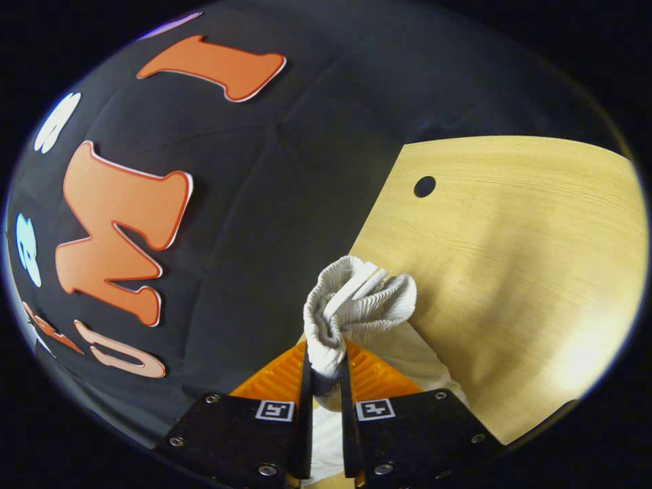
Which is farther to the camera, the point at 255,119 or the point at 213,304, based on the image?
the point at 213,304

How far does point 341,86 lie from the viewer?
32.7cm

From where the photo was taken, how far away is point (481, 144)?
0.27 m

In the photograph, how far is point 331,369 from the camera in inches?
3.77

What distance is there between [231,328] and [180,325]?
129mm

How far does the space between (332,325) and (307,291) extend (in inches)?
14.80

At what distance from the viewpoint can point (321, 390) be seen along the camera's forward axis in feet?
0.30

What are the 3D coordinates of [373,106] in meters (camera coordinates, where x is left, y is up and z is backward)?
(-0.104, 0.340, -0.373)

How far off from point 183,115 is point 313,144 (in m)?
0.25

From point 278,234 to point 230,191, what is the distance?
0.13m

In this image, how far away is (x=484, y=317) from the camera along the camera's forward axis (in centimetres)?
19.7

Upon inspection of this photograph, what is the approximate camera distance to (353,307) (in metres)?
0.15

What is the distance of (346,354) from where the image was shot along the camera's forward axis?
109 millimetres

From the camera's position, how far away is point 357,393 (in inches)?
2.76

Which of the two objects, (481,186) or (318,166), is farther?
(318,166)

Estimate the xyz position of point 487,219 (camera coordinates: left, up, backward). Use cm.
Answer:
(-22.6, 4.1, -24.2)

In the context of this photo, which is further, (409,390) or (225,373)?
(225,373)

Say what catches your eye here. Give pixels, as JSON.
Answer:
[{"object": "table", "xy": [517, 258]}]
